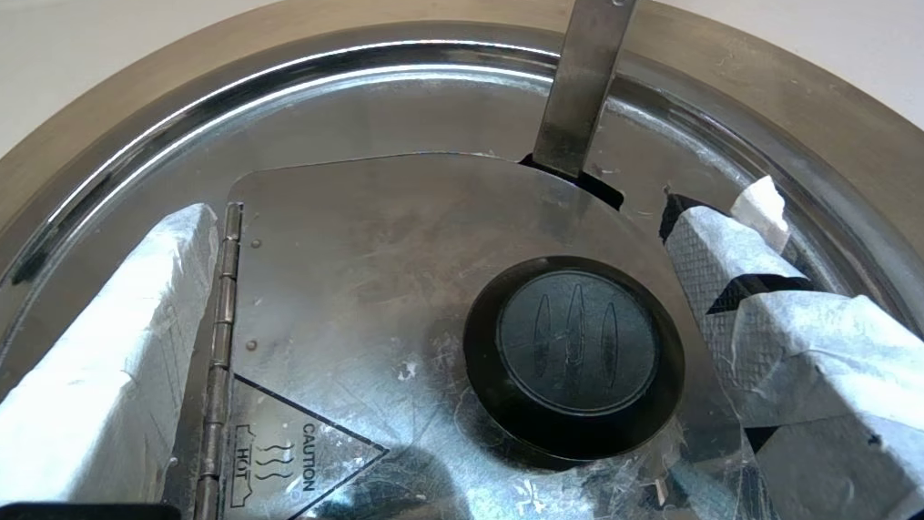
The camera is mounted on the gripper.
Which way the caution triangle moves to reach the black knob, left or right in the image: right.
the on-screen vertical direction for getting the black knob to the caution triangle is down
